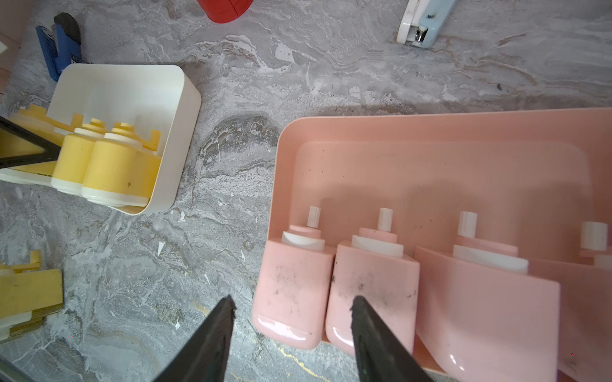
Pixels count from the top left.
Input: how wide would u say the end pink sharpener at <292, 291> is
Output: 5 centimetres
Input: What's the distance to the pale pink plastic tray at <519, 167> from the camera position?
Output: 19 centimetres
